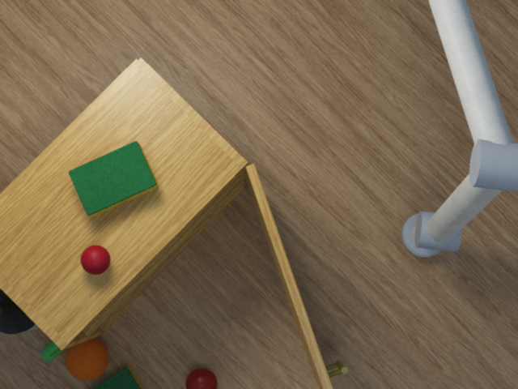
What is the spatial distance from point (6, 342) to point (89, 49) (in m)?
0.553

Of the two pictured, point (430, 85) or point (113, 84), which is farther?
point (430, 85)

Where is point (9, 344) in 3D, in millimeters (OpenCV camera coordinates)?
(-450, 269, 1681)

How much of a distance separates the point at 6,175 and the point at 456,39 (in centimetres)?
89.0

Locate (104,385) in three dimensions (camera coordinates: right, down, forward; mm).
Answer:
(-270, 334, 1636)

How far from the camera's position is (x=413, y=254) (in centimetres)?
167.4

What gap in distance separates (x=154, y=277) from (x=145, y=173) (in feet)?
1.243

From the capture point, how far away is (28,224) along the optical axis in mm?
1376

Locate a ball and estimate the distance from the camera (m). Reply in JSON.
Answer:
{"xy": [95, 259], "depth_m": 1.329}

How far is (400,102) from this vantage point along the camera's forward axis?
5.635ft

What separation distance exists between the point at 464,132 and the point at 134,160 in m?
0.669

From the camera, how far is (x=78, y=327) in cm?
136.3

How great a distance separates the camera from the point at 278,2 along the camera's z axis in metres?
1.734

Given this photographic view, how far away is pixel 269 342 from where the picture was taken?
1681 mm

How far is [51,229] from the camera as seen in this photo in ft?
4.513

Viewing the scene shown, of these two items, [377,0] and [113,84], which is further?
[377,0]

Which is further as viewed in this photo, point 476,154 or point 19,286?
point 19,286

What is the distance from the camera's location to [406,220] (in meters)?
1.678
